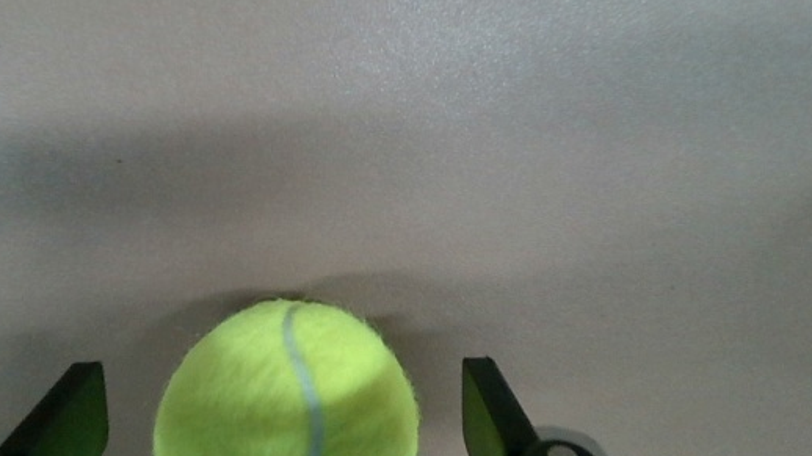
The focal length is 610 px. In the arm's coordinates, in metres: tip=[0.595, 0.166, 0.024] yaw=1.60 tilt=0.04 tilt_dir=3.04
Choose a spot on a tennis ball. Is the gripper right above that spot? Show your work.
Tennis ball: at (287, 420)
Where the gripper would land: (285, 373)
Offset right in the image ≈ 0.003 m
Offset up in the image ≈ 0.004 m
Image right, in the arm's axes = (cos(yaw), sin(yaw)) = (cos(1.60), sin(1.60)) = (-0.029, 1.000)
Image up, in the arm's axes = (-sin(yaw), cos(yaw)) = (-1.000, -0.029)
Move = offset right × image right + offset up × image up = 0.003 × (-0.029, 1.000) + 0.004 × (-1.000, -0.029) = (-0.004, 0.003) m
Target = tip + move = (0.595, 0.166) + (-0.004, 0.003) = (0.591, 0.169) m
Distance to move = √((-0.004)² + 0.003²) = 0.005 m
Lined up (within 0.02 m)? 0.005 < 0.02, so yes
